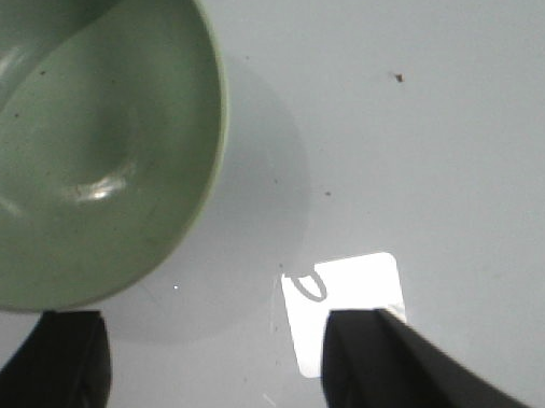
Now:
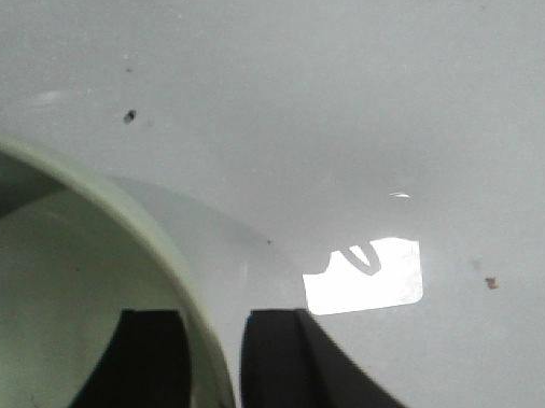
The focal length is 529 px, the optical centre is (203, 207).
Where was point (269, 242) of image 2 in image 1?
[248, 68]
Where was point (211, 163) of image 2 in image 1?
[206, 12]
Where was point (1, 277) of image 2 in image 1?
[59, 99]
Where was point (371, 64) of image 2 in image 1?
out of view
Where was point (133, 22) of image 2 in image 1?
out of view
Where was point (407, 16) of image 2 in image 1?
out of view
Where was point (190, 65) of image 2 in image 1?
out of view
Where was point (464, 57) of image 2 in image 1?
out of view
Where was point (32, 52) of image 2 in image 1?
out of view
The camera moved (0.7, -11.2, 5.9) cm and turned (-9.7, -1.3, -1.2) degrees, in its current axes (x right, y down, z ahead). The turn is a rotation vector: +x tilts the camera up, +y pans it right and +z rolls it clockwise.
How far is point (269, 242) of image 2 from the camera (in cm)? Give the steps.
Match in image 1: (248, 68)
Lens distortion: small
Without the rotation = (248, 68) rotated by (9.7, 1.3, 1.2) degrees = (267, -32)
Parallax in y = -32 - 242 = -274 px
Pixels from centre = -32 - 207 = -239 px
Depth = (focal length * move down - pixels from centre * move ahead) / parallax = (529 * (-11.2) - (-239) * 5.9) / (-274) = (-5924.8 - (-1410.1)) / (-274) = -4514.7 / (-274) = 16.5 cm
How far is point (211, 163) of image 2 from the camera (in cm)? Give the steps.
Match in image 1: (206, 12)
Lens distortion: small
Without the rotation = (206, 12) rotated by (9.7, 1.3, 1.2) degrees = (224, -97)
Parallax in y = -97 - 163 = -260 px
Pixels from centre = -97 - 207 = -304 px
Depth = (focal length * move down - pixels from centre * move ahead) / parallax = (529 * (-11.2) - (-304) * 5.9) / (-260) = (-5924.8 - (-1793.6)) / (-260) = -4131.2 / (-260) = 15.9 cm
